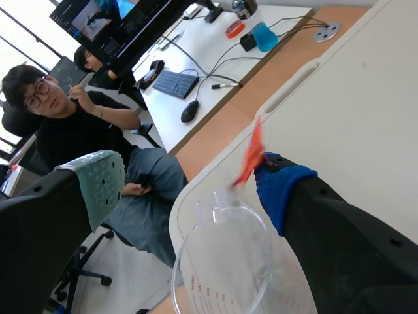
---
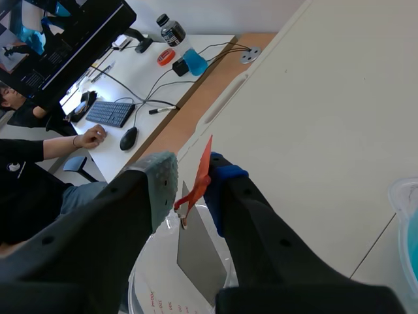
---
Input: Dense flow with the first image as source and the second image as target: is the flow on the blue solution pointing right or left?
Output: left
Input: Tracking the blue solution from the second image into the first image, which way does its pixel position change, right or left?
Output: right
